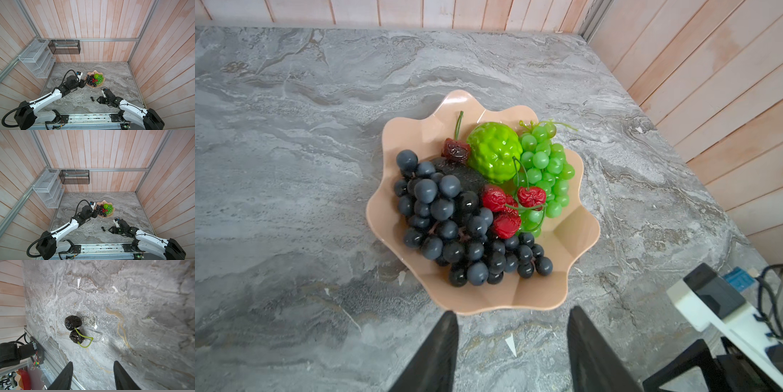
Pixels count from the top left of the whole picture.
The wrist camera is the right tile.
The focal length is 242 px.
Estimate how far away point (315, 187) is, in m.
0.26
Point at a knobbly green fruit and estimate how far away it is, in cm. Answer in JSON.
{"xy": [495, 152], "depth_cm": 26.9}
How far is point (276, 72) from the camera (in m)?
0.30
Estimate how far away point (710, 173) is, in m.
0.59
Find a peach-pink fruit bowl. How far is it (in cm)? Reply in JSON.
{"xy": [570, 231], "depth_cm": 29.3}
